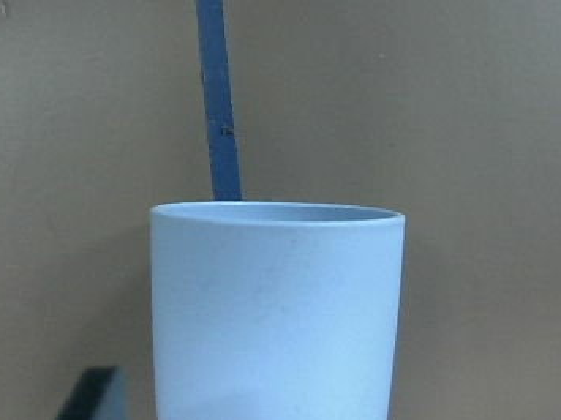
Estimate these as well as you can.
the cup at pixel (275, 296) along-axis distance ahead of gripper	0.06 metres.
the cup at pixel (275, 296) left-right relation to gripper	Left.
